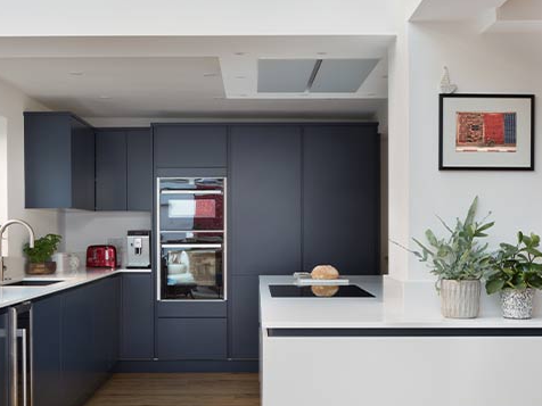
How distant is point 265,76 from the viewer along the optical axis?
187 inches

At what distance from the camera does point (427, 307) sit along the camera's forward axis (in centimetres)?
322

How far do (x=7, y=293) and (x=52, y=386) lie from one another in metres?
0.73

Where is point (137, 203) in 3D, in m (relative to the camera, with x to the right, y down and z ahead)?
(-1.18, 0.00, 6.75)

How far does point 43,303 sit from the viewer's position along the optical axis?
4.21 metres

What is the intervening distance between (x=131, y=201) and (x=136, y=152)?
0.43 m

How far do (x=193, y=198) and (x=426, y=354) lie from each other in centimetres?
378

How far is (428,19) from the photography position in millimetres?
3192

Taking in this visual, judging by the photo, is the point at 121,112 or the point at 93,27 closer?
the point at 93,27

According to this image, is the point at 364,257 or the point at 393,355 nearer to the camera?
the point at 393,355

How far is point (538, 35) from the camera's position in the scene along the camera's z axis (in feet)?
10.7

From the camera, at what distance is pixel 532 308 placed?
311 centimetres

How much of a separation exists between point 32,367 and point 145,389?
6.45 ft

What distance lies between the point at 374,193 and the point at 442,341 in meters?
3.61

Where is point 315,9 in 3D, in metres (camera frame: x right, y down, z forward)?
(0.19, -0.84, 3.34)

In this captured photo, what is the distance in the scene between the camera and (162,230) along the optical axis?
257 inches

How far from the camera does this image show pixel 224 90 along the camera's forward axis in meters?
5.47

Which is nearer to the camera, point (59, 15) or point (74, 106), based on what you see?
point (59, 15)

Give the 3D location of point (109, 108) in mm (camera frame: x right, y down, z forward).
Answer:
(-1404, -823, 6670)

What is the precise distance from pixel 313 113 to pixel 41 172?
2.39 metres

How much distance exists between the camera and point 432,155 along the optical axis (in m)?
3.26
